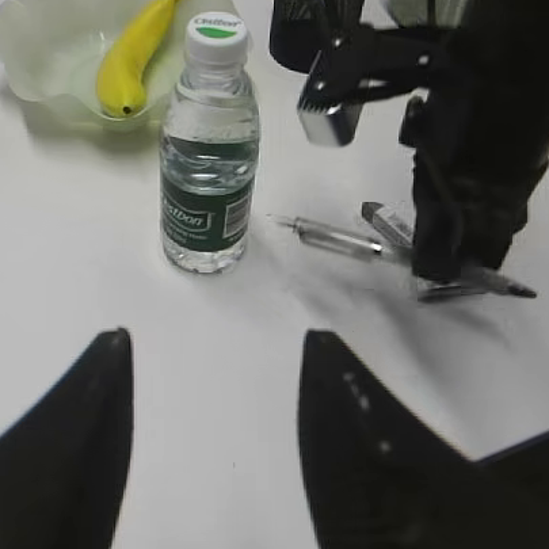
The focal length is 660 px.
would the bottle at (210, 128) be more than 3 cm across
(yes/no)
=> yes
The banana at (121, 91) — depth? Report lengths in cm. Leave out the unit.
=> 47.6
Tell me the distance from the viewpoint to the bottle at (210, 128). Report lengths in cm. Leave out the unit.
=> 35.5
